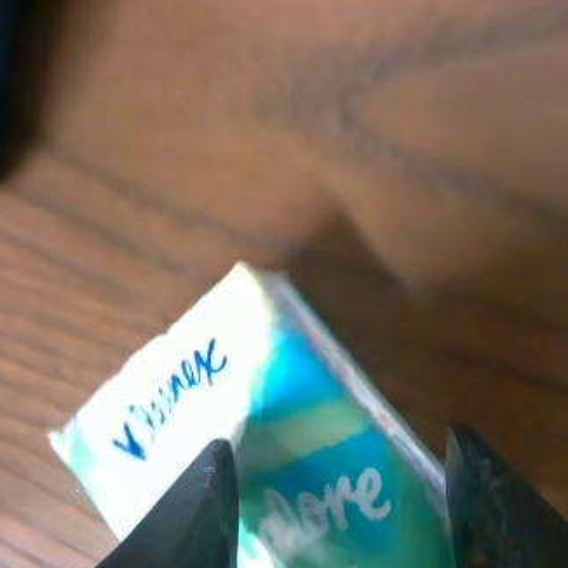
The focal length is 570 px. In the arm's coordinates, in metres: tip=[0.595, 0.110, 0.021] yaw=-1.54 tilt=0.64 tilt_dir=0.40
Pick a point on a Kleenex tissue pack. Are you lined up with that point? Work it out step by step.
Kleenex tissue pack: at (323, 542)
Spot straight below the gripper: (353, 456)
Offset right in the image ~ 0.000 m
Offset up in the image ~ -0.011 m
Image right, in the arm's axes = (cos(yaw), sin(yaw)) = (cos(-1.54), sin(-1.54)) = (0.031, -1.000)
Image up, in the arm's axes = (-sin(yaw), cos(yaw)) = (1.000, 0.031)
Move = offset right * image right + offset up * image up = 0.000 * (0.031, -1.000) + (-0.011) * (1.000, 0.031) = (-0.011, 0.000) m
New position = tip + move = (0.595, 0.110) + (-0.011, 0.000) = (0.584, 0.110) m
Length of the move = sqrt((-0.011)**2 + 0.000**2) = 0.011 m
Lined up (within 0.02 m)? 0.011 < 0.02, so yes
